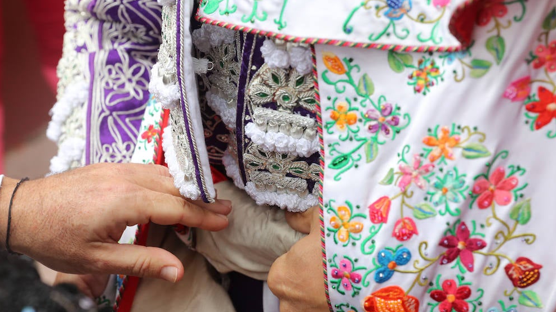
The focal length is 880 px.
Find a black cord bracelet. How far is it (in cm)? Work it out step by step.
Pixel: (10, 216)
Edge pixels: (7, 252), (18, 181)
Size in the image = sqrt((18 - 7)^2 + (252 - 181)^2) = 72 px
Real size ≈ 6.0 cm
Distance = focal length * real size / size in the image = 880 * 6.0 / 72 = 73.3 cm
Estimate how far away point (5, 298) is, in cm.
47.6
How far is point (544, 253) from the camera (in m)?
0.557
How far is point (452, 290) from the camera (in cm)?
57.6
